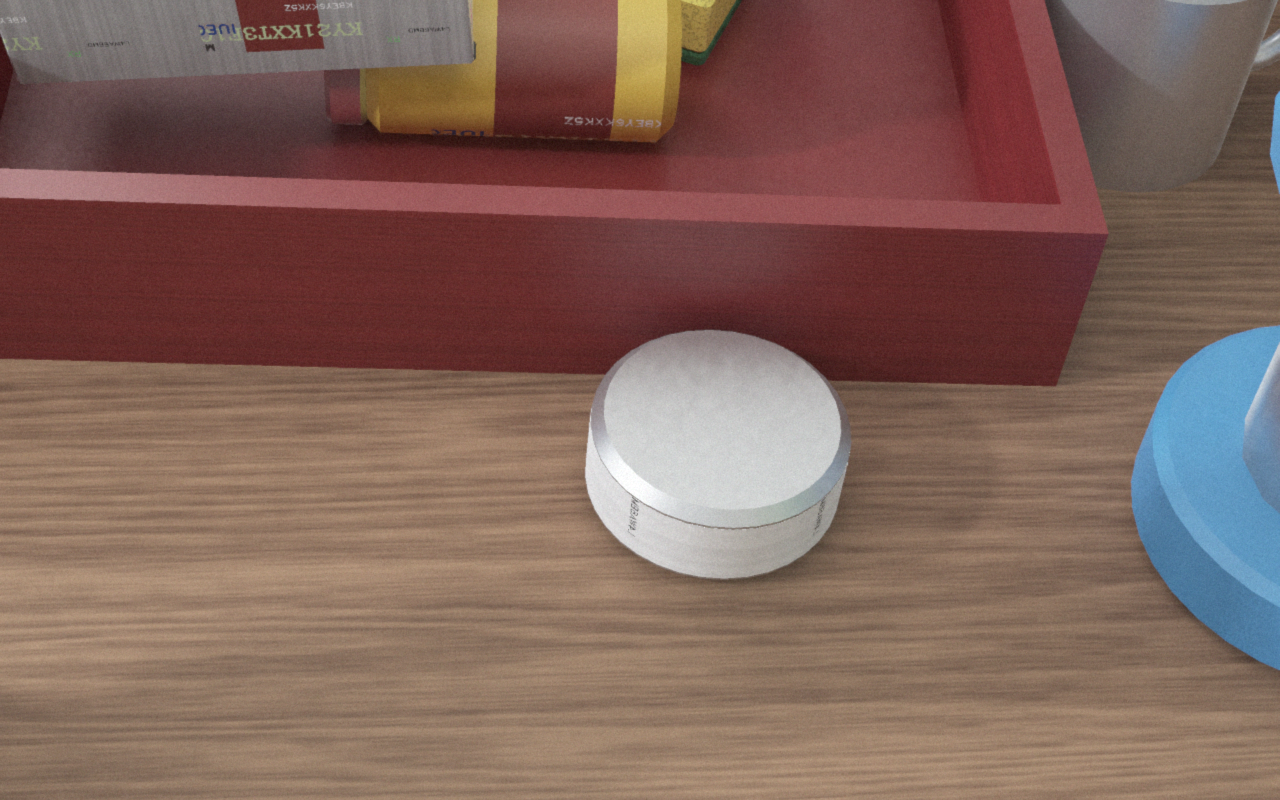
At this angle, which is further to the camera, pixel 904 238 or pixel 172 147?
pixel 172 147

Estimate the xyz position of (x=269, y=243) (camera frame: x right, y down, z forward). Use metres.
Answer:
(-0.120, -0.051, 0.672)

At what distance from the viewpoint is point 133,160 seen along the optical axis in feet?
2.539

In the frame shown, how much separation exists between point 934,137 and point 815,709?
0.277 m

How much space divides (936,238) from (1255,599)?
0.153 m

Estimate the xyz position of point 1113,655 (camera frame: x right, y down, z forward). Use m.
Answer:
(0.151, 0.082, 0.662)

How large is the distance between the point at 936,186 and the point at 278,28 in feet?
0.850

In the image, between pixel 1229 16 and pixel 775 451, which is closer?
pixel 775 451

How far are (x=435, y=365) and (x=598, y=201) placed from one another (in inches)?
3.52

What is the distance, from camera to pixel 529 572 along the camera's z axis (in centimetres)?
66.5

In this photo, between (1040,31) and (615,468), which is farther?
(1040,31)

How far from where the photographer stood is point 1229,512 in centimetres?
66.0

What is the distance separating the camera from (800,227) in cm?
67.6

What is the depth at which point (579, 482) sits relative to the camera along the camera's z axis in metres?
0.692

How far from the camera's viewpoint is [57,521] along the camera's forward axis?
66.3 centimetres

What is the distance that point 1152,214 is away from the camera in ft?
2.644

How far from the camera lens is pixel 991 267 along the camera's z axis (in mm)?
693
